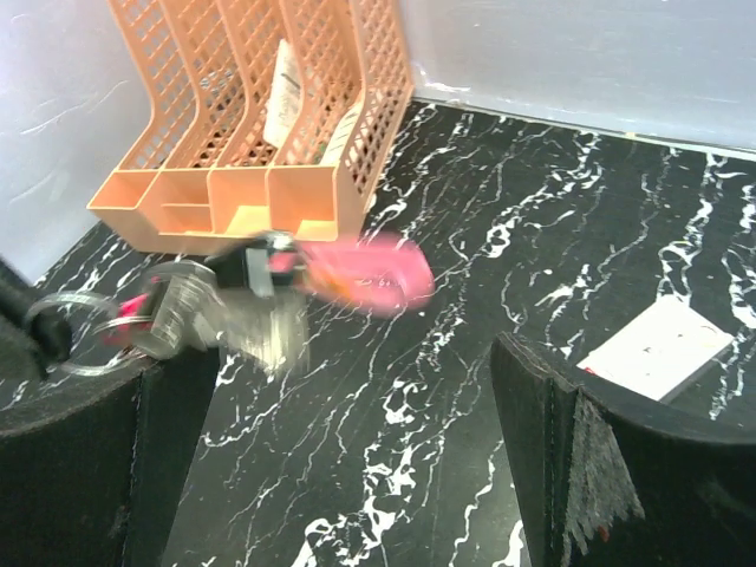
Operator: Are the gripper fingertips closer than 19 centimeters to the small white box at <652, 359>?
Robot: no
